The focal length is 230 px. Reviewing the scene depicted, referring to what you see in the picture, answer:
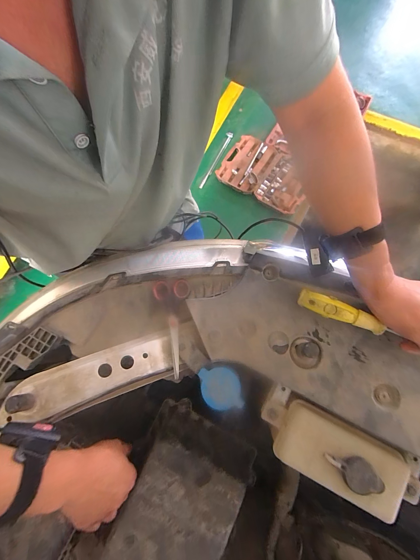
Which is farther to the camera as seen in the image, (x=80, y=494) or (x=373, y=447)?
(x=373, y=447)

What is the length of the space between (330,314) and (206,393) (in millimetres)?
213

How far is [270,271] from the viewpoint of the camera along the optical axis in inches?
15.10

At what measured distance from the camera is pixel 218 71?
0.227m

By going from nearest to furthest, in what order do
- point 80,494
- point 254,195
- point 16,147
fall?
point 16,147 < point 80,494 < point 254,195

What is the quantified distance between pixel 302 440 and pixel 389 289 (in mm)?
243

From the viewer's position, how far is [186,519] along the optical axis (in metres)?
0.351

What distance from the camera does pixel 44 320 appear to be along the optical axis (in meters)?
0.367

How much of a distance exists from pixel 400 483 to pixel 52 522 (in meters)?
0.489

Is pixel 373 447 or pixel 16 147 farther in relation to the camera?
pixel 373 447

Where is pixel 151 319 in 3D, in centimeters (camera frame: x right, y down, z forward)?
(-9.5, 6.6, 37.9)

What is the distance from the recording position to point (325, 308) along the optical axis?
0.329m

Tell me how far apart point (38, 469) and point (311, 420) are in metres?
0.351

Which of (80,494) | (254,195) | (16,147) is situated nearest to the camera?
(16,147)

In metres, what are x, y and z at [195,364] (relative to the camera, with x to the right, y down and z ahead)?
(-0.023, 0.131, 0.359)

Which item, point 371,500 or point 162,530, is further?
point 162,530

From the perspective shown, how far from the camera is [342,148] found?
0.875ft

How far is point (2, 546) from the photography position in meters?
0.334

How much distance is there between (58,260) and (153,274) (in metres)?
0.133

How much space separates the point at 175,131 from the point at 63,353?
50.5 centimetres

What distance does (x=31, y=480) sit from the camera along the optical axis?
0.252 m

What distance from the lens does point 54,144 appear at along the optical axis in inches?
7.10

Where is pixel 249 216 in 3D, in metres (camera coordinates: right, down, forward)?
(0.236, -0.377, 1.376)
